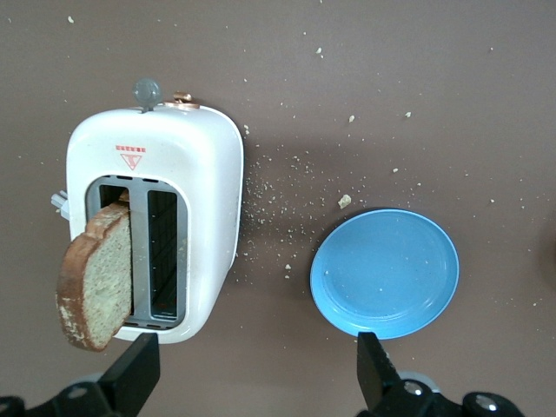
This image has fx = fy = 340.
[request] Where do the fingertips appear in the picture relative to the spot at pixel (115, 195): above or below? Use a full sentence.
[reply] The fingertips appear below the spot at pixel (115, 195) in the picture.
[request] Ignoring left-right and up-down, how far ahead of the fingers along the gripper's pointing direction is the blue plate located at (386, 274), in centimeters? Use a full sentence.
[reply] Projected onto the approach axis, the distance from the fingertips to the blue plate located at (386, 274) comes to 30.5 centimeters.
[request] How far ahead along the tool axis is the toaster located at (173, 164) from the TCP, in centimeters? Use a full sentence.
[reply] Along the tool axis, the toaster located at (173, 164) sits beyond the tool tip by 11.4 centimeters.
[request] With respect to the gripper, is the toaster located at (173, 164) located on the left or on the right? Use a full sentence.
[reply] From the hand's current position, the toaster located at (173, 164) is to the left.
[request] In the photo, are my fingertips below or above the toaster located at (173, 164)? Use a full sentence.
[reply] In the photo, the fingertips are below the toaster located at (173, 164).
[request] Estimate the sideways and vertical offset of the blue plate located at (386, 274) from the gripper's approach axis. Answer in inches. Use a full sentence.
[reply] To line the gripper up with the blue plate located at (386, 274) in its own frame, it should move 6.2 inches to the right and 2.1 inches down.
